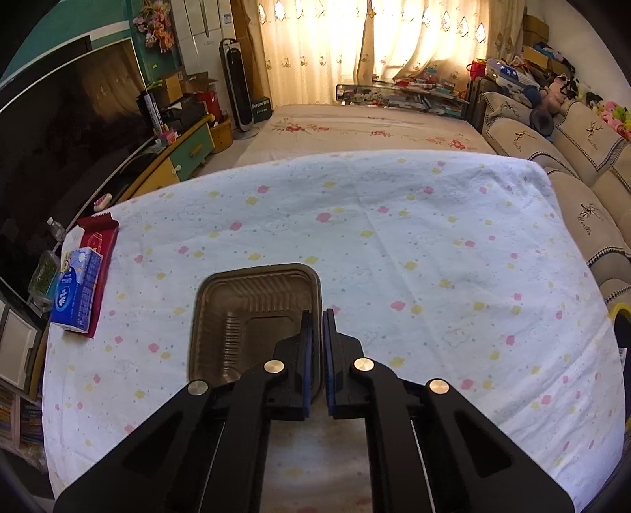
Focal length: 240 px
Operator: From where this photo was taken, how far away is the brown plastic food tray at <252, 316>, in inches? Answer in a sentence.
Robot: Along the camera's viewing axis, the brown plastic food tray at <252, 316> is 5.4in out.
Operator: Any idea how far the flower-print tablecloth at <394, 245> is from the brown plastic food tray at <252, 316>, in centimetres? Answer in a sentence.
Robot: The 3D distance between the flower-print tablecloth at <394, 245> and the brown plastic food tray at <252, 316> comes to 10.8cm.
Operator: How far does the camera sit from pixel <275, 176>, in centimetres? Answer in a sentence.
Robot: Pixel <275, 176> lies at roughly 19.8cm from the camera.
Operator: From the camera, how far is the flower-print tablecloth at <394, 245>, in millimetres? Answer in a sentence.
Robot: From the lens, the flower-print tablecloth at <394, 245> is about 168mm away.
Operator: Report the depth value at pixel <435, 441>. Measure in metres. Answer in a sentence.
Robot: Measured from the camera, pixel <435, 441> is 0.048m away.
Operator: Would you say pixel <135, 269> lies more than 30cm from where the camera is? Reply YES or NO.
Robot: NO
